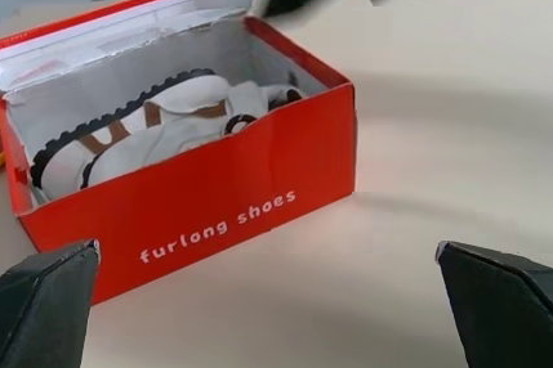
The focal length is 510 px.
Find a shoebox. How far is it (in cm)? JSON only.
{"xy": [120, 161], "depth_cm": 30.0}
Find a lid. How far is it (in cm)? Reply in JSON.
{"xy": [19, 59], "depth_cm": 43.6}
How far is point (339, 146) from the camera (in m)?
0.304
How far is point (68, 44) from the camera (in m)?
0.453
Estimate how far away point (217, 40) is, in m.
0.392
